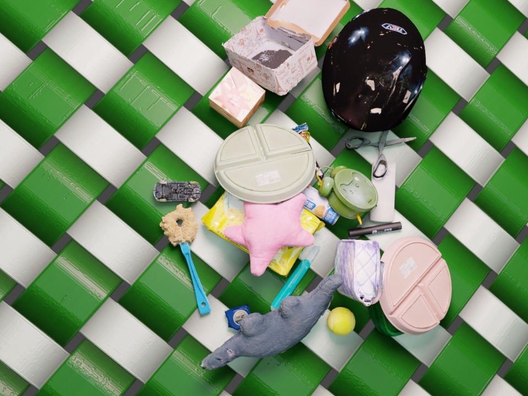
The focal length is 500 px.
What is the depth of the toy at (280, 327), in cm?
111.6
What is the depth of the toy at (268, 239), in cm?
109.1
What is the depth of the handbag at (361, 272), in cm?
111.6
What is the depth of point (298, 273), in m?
1.18
